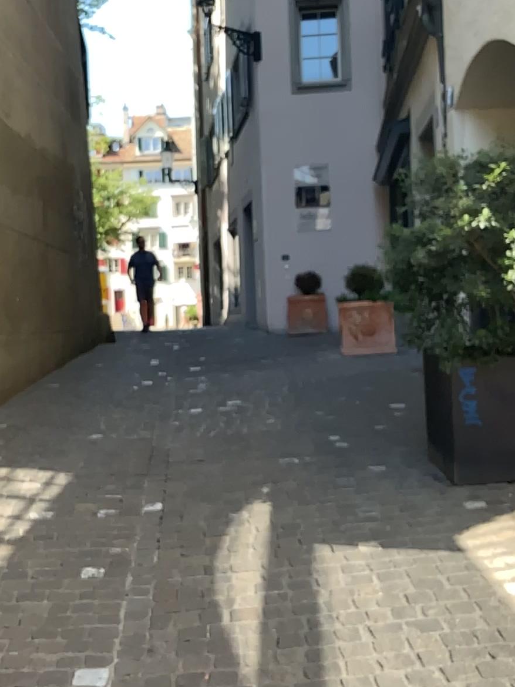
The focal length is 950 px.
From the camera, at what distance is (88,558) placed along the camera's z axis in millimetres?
3819

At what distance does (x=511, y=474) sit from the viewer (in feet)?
15.0

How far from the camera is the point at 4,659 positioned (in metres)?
2.95

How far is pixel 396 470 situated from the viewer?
479cm

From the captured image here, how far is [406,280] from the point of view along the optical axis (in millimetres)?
4838

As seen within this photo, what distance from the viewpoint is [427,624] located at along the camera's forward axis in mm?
3061

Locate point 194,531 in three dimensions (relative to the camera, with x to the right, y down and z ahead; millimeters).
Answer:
(-273, 811, 4113)

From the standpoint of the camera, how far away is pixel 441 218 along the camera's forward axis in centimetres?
468

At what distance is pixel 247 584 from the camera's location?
3.50 metres

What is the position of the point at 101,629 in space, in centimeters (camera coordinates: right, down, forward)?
(-52, 95, 318)

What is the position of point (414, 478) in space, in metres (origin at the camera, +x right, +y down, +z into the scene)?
(0.76, 0.65, 4.62)

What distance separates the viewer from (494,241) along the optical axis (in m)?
4.46
